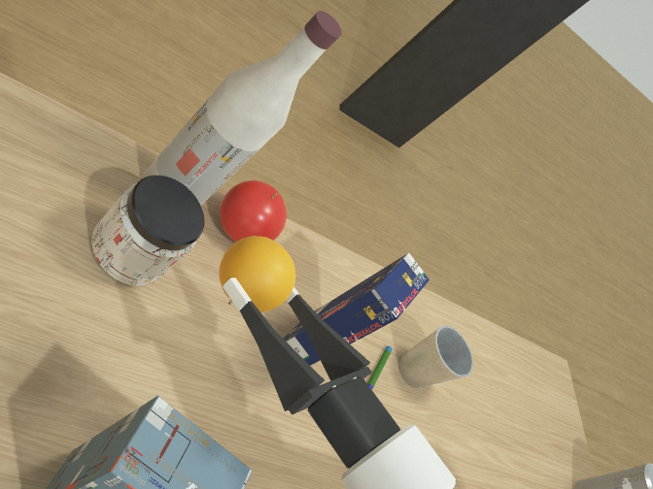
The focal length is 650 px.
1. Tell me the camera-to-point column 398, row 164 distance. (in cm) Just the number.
268.5
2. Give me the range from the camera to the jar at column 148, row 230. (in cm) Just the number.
61.0
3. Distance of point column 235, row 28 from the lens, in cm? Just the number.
237.9
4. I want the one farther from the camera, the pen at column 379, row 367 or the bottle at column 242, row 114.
pen
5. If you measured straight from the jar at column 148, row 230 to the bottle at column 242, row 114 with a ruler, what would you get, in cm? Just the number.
14.6
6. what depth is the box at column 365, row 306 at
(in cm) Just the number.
66.4
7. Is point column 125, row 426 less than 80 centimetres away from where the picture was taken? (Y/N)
Y
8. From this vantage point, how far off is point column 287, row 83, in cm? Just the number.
62.6
